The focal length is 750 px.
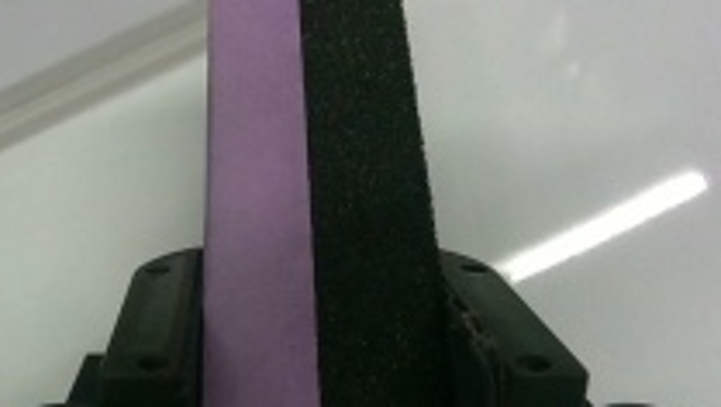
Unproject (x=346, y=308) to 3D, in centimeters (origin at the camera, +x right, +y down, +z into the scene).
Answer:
(-0.2, 1.1, 7.9)

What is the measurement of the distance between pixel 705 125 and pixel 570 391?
111 millimetres

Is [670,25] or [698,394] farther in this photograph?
[670,25]

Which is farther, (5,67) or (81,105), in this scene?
(5,67)

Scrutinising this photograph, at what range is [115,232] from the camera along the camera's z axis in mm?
157

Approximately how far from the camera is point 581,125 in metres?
0.17

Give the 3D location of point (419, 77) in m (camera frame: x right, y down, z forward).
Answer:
(0.012, -0.028, 0.176)

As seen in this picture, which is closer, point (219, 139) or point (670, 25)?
point (219, 139)

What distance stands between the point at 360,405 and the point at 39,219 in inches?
4.43

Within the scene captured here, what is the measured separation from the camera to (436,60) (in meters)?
0.18

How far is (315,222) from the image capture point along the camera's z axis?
82mm

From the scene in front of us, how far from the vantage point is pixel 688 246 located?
0.494ft

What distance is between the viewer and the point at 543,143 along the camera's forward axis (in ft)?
0.54

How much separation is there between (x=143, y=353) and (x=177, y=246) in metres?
0.09

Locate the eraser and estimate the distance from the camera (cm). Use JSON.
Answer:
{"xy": [267, 129], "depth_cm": 8.8}

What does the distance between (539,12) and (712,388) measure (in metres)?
0.09

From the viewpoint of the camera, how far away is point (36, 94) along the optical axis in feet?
0.59

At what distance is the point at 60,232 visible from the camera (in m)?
0.16
